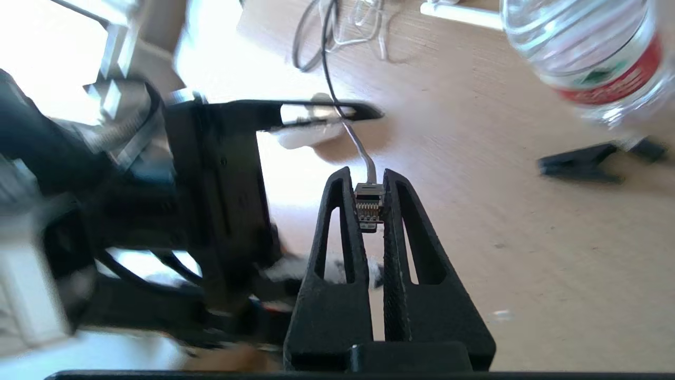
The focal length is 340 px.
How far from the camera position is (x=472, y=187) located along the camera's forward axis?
0.36 meters

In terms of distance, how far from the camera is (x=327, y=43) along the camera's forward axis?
63.0 centimetres

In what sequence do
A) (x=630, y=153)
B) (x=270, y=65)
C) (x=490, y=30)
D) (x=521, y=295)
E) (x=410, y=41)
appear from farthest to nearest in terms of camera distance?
(x=270, y=65) > (x=410, y=41) > (x=490, y=30) > (x=521, y=295) > (x=630, y=153)

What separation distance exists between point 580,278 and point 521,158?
4.57 inches

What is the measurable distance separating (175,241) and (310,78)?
0.55m

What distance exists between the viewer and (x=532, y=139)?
318 millimetres

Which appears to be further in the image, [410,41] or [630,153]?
[410,41]

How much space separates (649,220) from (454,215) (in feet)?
0.52

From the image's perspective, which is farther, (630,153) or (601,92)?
(630,153)

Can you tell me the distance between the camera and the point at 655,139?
24.9cm

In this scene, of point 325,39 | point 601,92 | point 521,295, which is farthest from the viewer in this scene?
point 325,39

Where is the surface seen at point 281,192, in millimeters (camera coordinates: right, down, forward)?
(-114, 3, 667)

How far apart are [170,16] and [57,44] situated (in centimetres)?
74.3

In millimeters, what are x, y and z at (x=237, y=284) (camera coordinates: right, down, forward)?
(-55, 50, 184)

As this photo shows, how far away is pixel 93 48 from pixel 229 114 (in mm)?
2883

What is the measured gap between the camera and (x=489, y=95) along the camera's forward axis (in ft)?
1.18

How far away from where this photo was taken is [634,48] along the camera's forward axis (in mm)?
188

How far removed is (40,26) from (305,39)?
8.090 ft

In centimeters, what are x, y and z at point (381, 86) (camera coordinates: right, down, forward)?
(6.1, -15.2, 49.7)

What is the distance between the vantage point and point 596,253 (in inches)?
10.46

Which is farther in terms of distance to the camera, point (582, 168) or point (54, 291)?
point (582, 168)

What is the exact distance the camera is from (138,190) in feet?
0.54

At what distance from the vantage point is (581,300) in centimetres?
26.8
